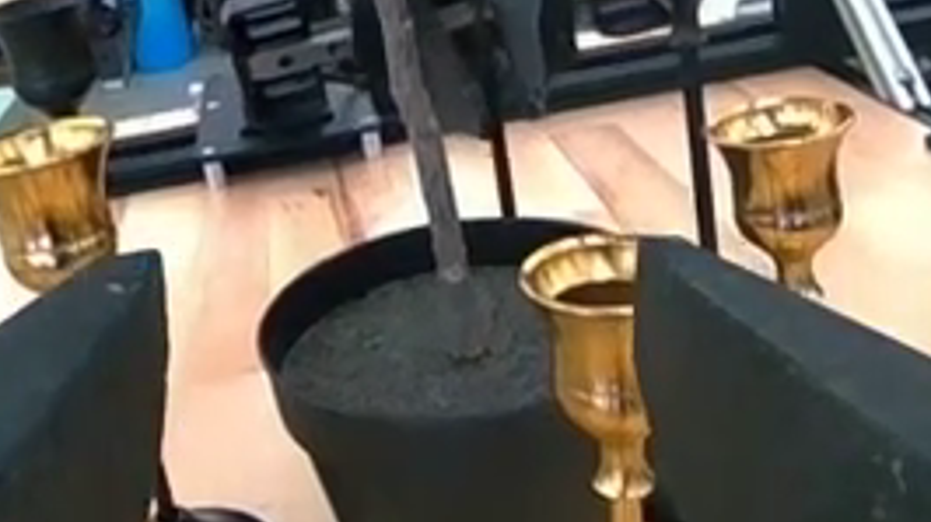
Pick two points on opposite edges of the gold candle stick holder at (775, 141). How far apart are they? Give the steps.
Real size ≈ 3.6 cm
Opposite edges: (768, 252), (785, 99)
Size in pixels = √((785 − 768)² + (252 − 99)²) = 154 px
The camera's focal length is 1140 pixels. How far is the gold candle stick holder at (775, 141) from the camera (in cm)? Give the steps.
Distance from the camera = focal length × real size ÷ size in pixels = 1140 × 3.6 ÷ 154 = 26.6 cm
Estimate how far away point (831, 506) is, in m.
0.073
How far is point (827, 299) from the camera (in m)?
0.484
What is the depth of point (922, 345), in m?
0.440
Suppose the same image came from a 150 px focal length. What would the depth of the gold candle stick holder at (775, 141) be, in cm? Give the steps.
Distance from the camera = focal length × real size ÷ size in pixels = 150 × 3.6 ÷ 154 = 3.5 cm
